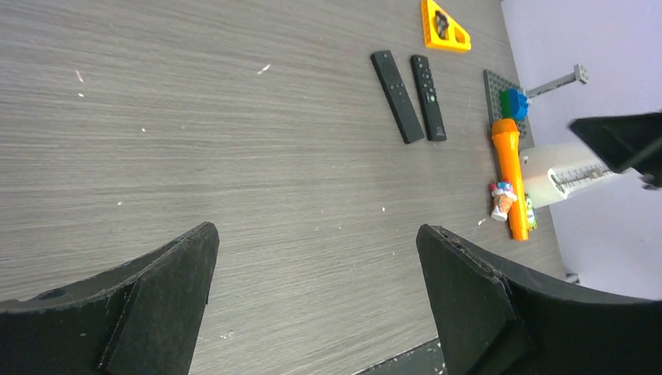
Report the depth value at the black remote located at (382,56). Measure in inches. Answer in JSON. Answer: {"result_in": 20.5}
Left or right of the gripper: the black remote located at (382,56)? Answer in JSON. Answer: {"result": "right"}
